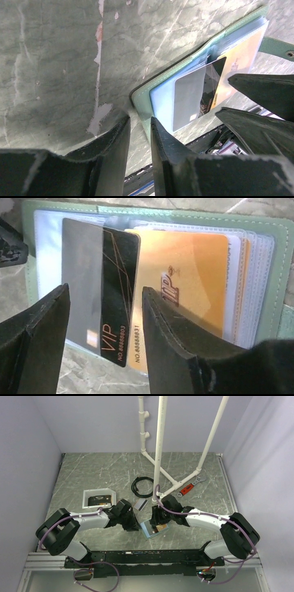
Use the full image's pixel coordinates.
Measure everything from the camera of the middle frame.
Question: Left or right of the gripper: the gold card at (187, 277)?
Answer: Right, judging by the image.

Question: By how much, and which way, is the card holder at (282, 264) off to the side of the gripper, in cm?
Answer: Close to 8.6 cm right.

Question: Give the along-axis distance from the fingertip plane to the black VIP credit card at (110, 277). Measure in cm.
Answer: Still 1.7 cm.

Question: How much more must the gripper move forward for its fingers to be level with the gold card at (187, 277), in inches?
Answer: The gold card at (187, 277): 0.2 in.

